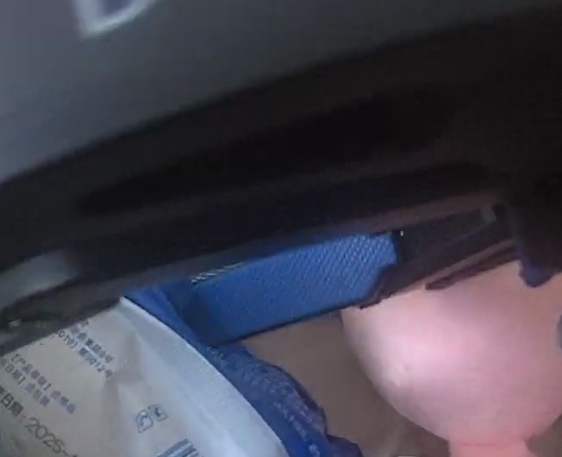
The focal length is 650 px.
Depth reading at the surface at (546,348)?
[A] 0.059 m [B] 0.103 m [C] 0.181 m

[C]

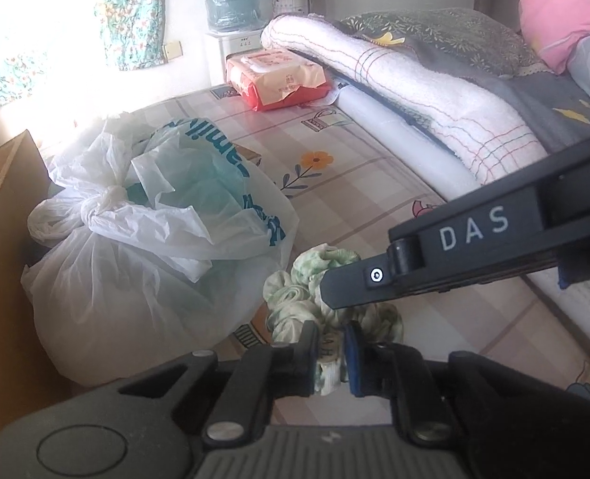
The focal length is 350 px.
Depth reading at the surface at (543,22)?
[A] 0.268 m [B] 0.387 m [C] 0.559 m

[C]

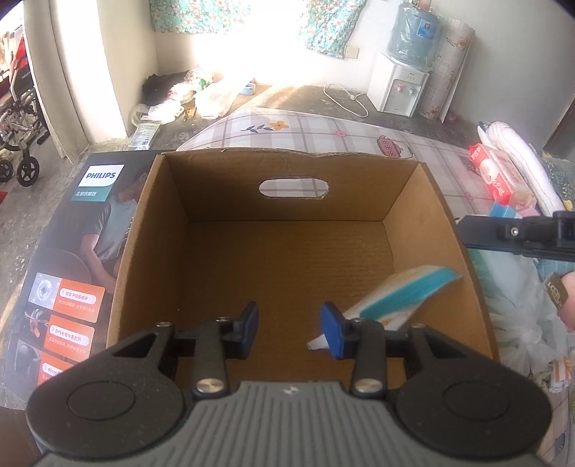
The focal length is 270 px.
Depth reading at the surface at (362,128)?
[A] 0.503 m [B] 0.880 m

[A]

